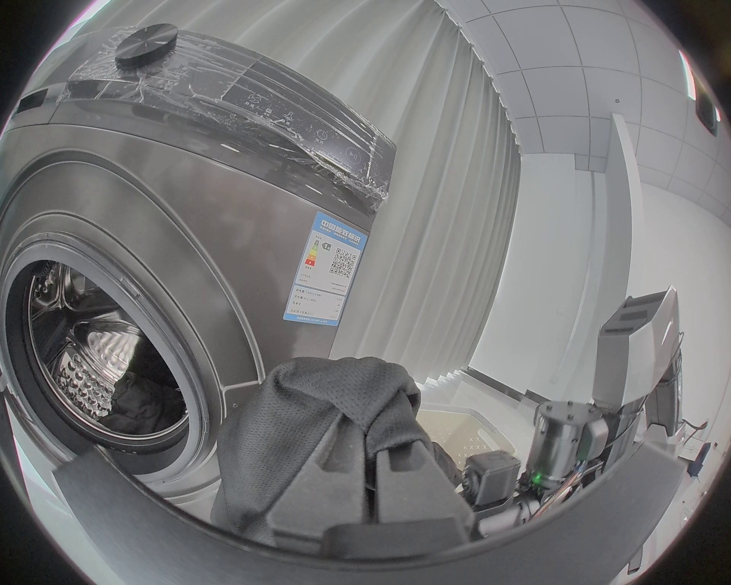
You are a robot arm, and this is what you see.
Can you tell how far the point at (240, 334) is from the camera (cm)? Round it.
I'd estimate 16 cm.
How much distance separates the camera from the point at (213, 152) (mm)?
The camera is 108 mm from the point at (213, 152).
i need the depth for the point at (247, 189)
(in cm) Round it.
Around 13 cm.
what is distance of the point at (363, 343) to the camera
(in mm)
Roughly 851 mm from the viewpoint.
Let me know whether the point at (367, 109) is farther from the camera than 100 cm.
No
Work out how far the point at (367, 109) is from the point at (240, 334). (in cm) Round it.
Approximately 88 cm.
